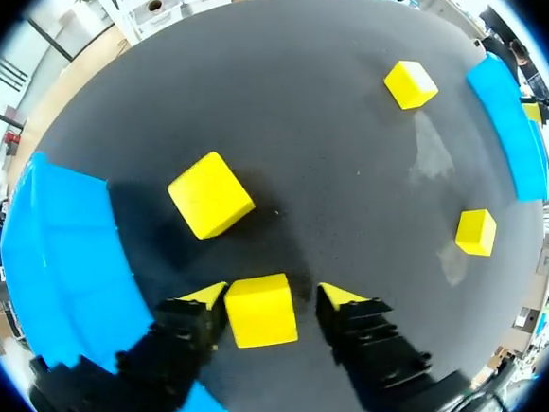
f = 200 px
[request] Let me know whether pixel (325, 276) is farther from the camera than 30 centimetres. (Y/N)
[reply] N
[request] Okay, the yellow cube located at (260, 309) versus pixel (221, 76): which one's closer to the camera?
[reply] the yellow cube located at (260, 309)
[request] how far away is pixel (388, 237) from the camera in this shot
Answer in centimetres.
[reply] 11.5 centimetres
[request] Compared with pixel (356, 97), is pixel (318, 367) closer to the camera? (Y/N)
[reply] Y
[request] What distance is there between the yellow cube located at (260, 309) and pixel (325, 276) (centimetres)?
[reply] 4.7 centimetres
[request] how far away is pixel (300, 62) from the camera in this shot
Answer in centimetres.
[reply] 12.6 centimetres
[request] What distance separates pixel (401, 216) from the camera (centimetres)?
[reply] 11.7 centimetres
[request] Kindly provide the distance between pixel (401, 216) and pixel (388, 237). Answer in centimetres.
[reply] 1.8 centimetres
